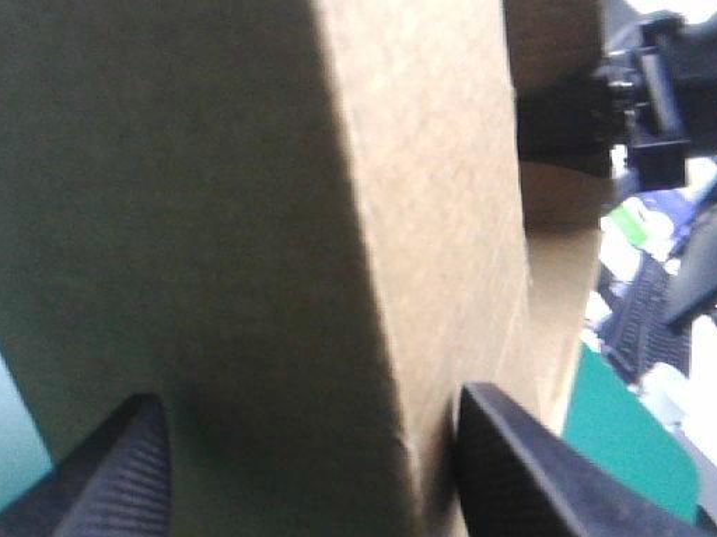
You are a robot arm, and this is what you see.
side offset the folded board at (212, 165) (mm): 14 left
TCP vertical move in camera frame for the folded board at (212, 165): up
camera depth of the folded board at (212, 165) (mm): 94
